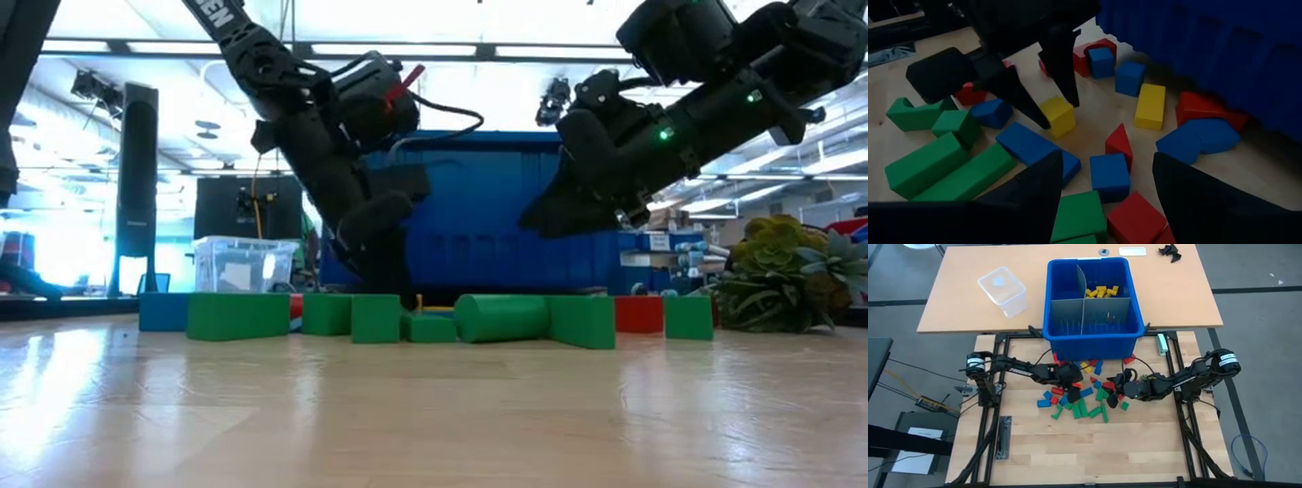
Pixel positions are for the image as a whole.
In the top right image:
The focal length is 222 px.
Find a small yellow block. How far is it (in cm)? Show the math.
Position in the image: (1057, 115)
Endpoints: (1053, 97), (1066, 133)
Span in pixels = √((1066 − 1053)² + (133 − 97)²) = 38 px
Actual span ≈ 4.1 cm
Distance from the camera = focal length × actual span ÷ span in pixels = 222 × 4.1 ÷ 38 = 24.0 cm
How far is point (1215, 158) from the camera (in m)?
0.21
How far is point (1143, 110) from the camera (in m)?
0.24
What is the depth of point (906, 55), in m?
0.39
